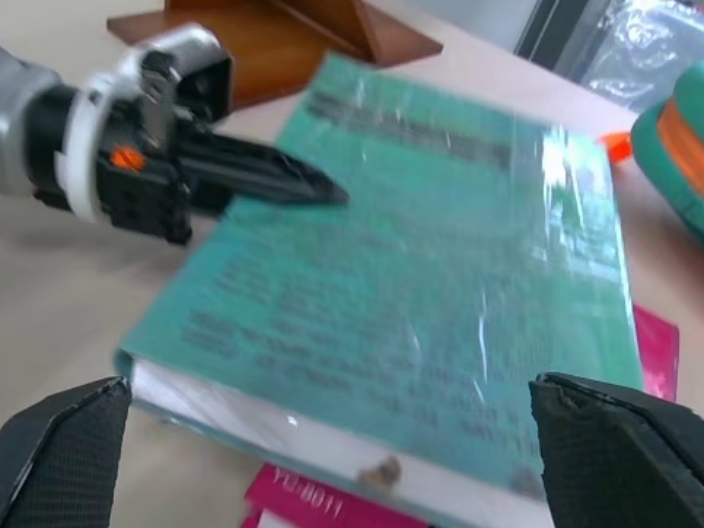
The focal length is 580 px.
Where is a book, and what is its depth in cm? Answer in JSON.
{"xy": [362, 343], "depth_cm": 19.9}
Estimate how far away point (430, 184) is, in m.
0.271
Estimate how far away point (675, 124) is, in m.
0.343
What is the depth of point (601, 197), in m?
0.300
